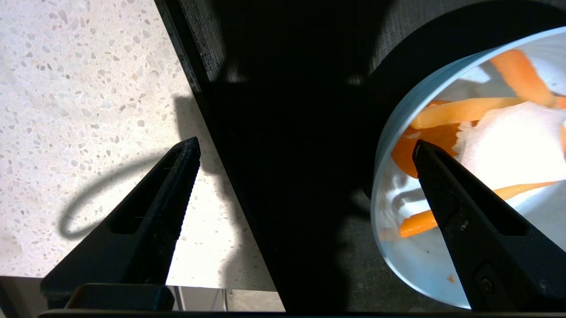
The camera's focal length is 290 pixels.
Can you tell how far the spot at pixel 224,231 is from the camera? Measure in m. Approx. 0.193 meters
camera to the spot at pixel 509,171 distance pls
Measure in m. Approx. 0.124 meters
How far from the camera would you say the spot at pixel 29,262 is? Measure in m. Approx. 0.221 meters
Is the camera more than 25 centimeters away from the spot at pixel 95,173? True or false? False
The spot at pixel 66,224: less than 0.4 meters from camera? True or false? True
